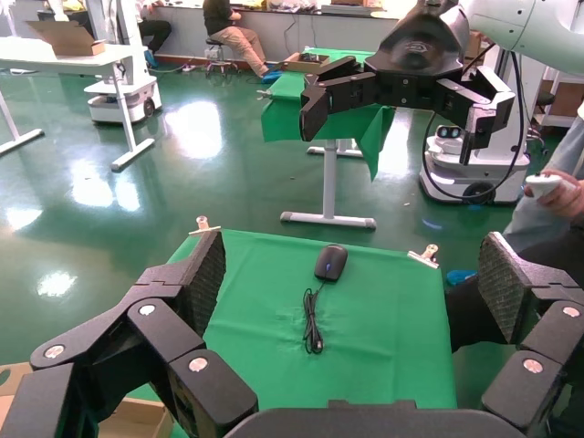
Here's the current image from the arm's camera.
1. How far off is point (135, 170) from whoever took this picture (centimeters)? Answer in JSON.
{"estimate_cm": 309.7}
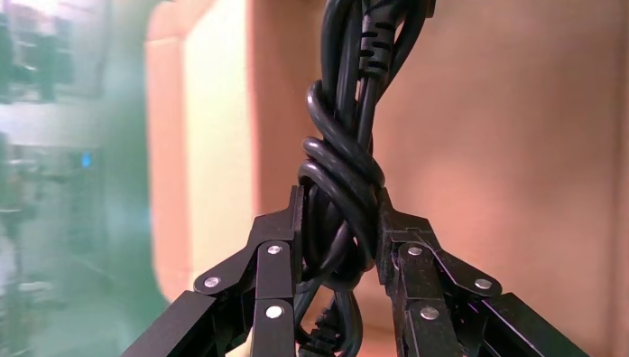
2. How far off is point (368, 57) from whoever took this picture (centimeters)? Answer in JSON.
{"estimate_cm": 14.1}
